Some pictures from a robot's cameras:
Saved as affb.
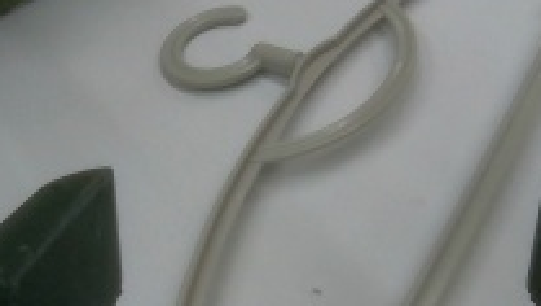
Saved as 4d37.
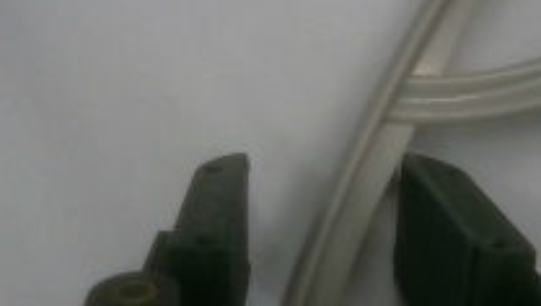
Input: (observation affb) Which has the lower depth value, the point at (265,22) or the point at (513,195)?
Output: The point at (513,195)
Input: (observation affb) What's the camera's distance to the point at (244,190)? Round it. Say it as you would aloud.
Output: Nine inches
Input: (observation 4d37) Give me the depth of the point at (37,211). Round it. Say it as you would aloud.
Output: Five inches
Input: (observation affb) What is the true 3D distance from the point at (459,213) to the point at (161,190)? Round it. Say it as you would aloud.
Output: Five inches
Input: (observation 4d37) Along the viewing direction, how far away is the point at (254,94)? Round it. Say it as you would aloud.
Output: Five inches
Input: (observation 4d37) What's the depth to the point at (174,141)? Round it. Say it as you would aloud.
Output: Five inches
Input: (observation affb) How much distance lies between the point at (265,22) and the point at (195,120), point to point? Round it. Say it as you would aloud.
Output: Three inches
